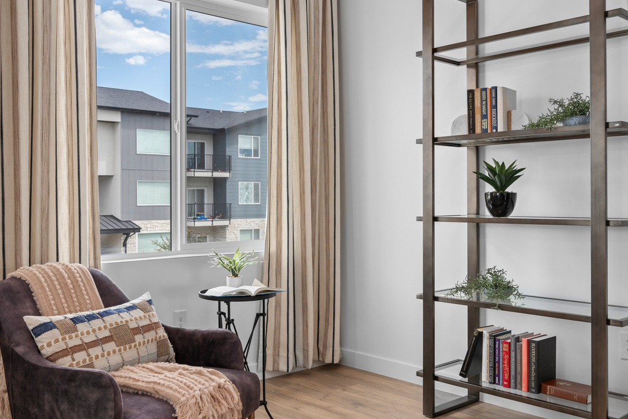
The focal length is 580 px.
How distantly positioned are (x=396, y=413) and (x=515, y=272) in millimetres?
961

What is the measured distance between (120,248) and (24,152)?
0.77m

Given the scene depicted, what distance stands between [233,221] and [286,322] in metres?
0.71

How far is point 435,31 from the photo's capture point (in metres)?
3.42

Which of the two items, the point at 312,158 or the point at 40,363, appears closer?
the point at 40,363

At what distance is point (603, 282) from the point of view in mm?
2343

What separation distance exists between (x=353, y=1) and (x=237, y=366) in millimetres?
2576

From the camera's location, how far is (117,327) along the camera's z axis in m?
2.28

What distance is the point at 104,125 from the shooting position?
10.2 ft

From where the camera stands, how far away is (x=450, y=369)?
3.13 m

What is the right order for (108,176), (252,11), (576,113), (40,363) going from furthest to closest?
(252,11), (108,176), (576,113), (40,363)

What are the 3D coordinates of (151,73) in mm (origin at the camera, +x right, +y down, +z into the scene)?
(-925, -775, 3282)

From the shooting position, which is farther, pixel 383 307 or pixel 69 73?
pixel 383 307

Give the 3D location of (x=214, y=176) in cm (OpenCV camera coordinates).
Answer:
(-61, -20, 357)

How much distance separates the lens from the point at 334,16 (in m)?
3.89

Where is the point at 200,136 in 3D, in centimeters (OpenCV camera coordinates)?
(-69, -45, 350)

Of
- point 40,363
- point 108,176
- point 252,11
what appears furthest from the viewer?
point 252,11

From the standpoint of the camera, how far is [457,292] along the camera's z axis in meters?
2.98

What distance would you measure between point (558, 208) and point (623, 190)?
31 centimetres

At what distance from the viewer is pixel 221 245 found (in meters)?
3.57

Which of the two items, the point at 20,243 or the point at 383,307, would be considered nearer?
the point at 20,243

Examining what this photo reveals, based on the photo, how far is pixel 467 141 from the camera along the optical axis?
113 inches

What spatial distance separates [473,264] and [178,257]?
5.39 feet
